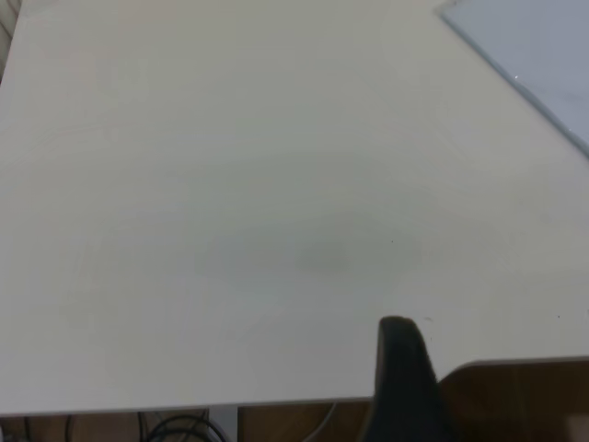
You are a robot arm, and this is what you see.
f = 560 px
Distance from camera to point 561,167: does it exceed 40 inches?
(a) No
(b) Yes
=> a
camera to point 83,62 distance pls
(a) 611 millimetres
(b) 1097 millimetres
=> a
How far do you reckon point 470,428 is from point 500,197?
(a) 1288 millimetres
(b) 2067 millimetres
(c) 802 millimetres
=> c
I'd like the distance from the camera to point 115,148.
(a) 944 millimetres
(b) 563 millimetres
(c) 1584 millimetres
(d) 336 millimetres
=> b
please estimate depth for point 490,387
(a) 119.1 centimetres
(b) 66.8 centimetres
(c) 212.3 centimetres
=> a
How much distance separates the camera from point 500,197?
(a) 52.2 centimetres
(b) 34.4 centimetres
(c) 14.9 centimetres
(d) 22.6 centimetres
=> a
